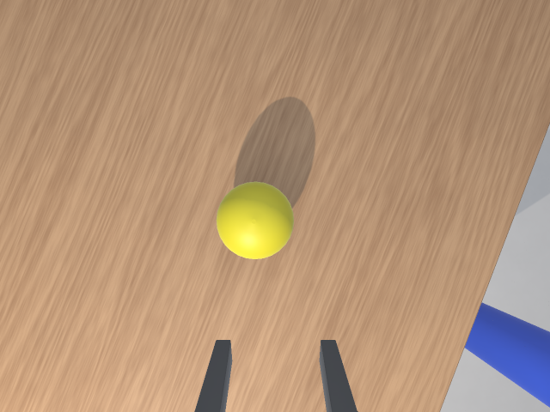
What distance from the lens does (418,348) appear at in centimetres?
26.4

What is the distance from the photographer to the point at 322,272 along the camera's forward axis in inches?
10.35

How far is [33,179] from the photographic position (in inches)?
10.21

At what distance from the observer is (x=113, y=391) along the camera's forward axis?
10.19 inches

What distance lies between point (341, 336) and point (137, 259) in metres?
0.166

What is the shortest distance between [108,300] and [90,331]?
27mm

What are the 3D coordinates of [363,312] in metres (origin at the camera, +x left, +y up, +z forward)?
(-0.067, -0.081, 0.263)

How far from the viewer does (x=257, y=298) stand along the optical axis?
0.859ft

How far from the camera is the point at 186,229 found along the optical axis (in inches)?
10.28

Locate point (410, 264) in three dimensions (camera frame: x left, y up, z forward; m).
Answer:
(-0.104, -0.045, 0.264)

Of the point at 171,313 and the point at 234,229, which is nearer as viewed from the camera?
the point at 234,229

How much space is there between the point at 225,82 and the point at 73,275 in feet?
0.609

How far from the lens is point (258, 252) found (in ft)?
0.719

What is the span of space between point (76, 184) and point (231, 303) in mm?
148

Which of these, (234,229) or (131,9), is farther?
(131,9)

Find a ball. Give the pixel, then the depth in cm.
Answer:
(254, 220), 20.9 cm

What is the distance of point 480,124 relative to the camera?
266mm
